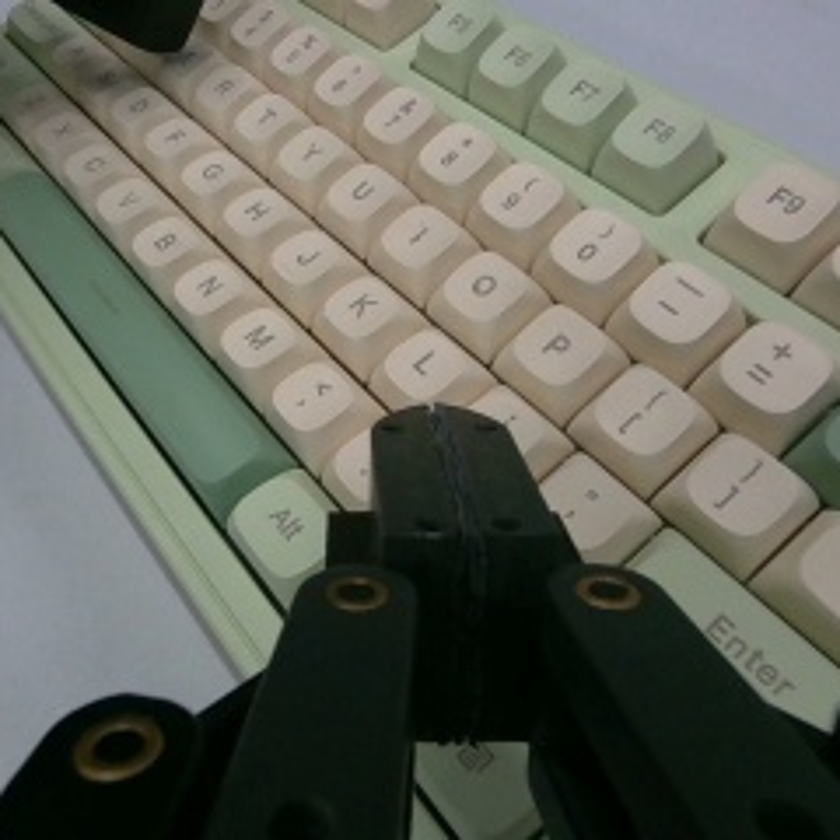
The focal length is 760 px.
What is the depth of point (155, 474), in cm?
14.5
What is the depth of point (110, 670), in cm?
15.1
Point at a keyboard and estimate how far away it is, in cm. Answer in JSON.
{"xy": [327, 218], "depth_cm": 16.6}
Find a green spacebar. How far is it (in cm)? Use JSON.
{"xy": [215, 439], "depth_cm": 14.1}
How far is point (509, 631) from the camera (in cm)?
7.2
